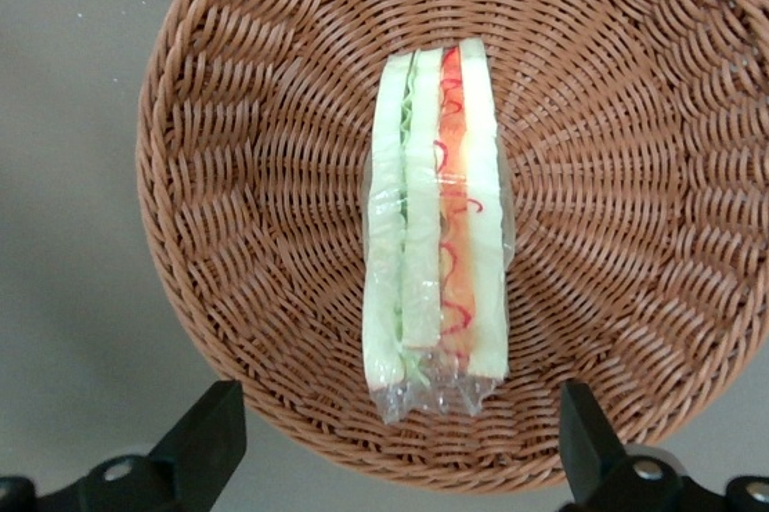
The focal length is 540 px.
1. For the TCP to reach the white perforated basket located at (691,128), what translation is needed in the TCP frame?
can't see any white perforated basket
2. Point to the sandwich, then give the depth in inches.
(436,226), 7.4 inches
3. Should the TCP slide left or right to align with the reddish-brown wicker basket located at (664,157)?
right
